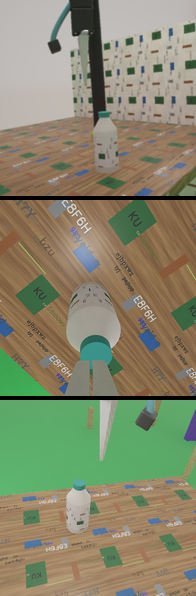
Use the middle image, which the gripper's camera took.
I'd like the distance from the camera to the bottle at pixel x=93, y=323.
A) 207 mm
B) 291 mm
A

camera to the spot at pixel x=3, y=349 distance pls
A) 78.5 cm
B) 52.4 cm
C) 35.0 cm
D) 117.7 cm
C

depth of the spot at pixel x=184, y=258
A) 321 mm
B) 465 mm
A

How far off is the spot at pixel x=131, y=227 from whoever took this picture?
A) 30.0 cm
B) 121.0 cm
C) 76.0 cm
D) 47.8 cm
A

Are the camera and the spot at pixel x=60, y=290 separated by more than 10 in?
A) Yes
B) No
A

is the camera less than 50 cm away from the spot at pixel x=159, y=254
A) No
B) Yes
B

